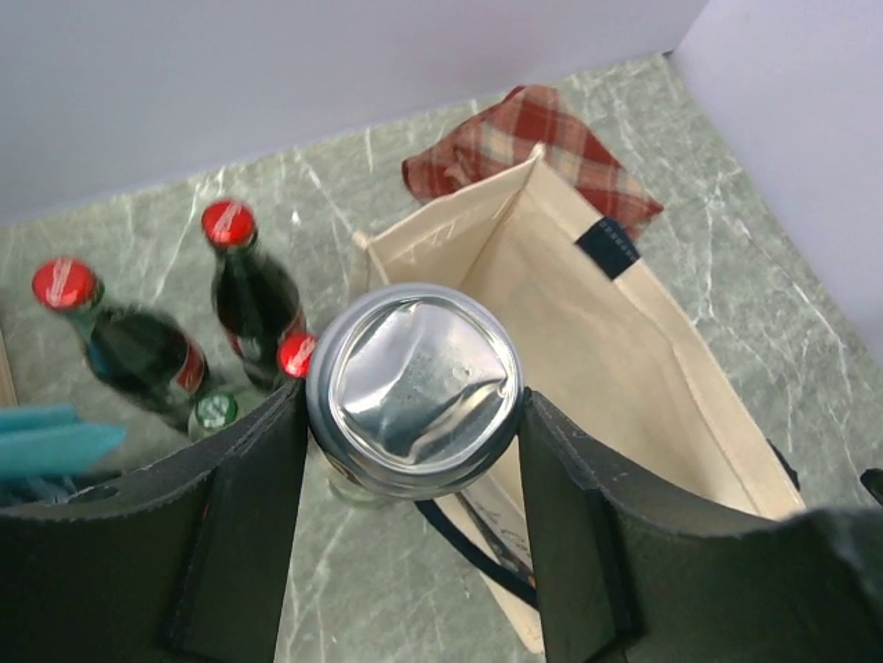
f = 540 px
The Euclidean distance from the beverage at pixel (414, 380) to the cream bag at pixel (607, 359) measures 32.9 cm.
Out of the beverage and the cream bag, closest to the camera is the beverage.
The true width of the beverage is 5.4 cm.
